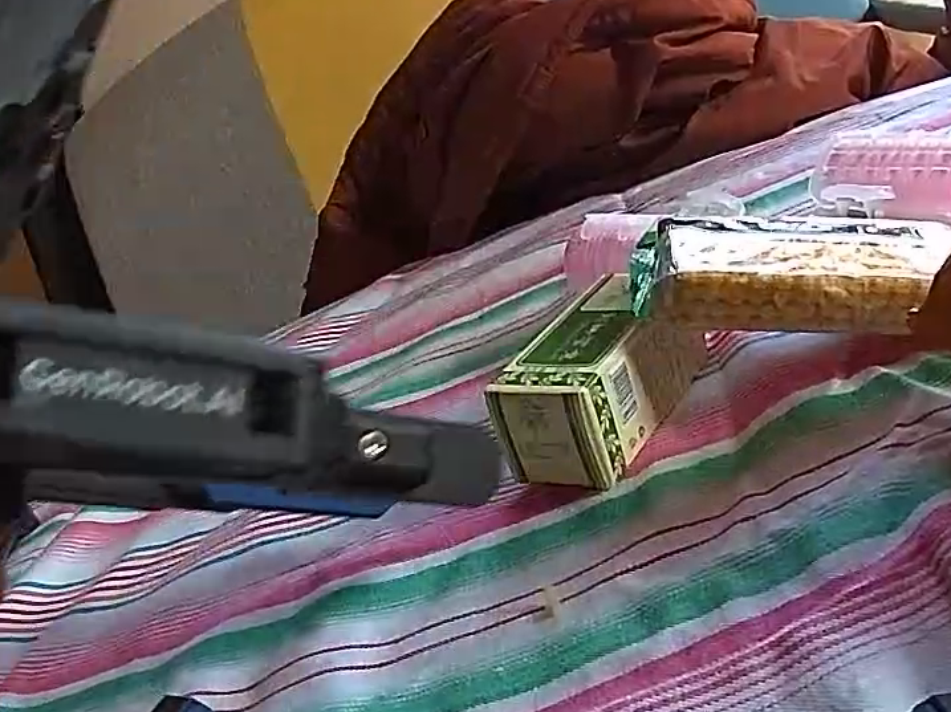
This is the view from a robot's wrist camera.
Q: Suppose the image is mirrored so that its top and bottom trade places. Is the cracker packet at column 720, row 273 then on the left or right side?
1. right
2. left
A: 1. right
Q: After turning this image 90 degrees to the right, is the cracker packet at column 720, row 273 in the bottom or top half?
1. bottom
2. top
A: 1. bottom
